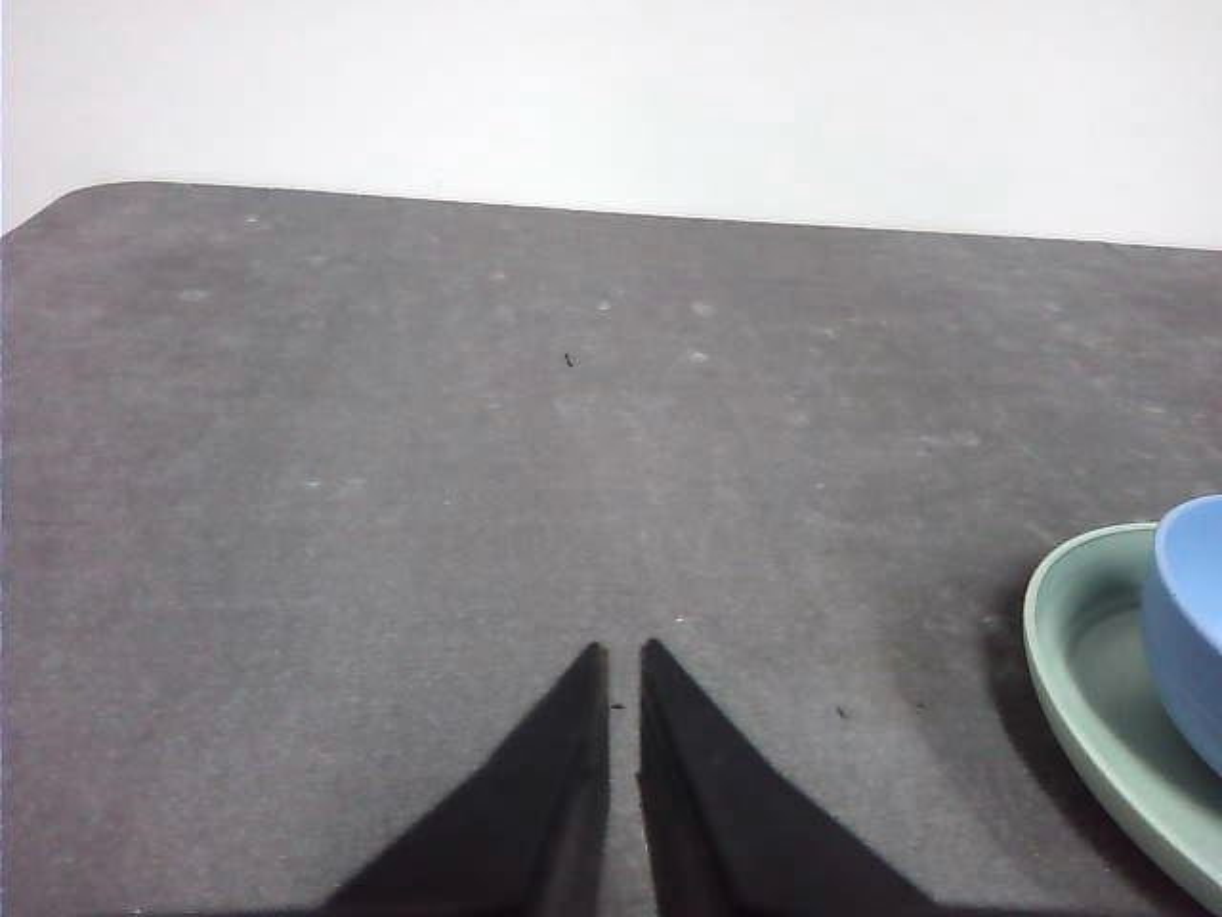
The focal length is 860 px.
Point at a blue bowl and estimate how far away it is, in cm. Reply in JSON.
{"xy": [1192, 621], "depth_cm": 24.0}
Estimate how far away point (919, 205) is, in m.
0.742
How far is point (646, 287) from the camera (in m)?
0.578
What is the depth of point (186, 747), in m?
0.243
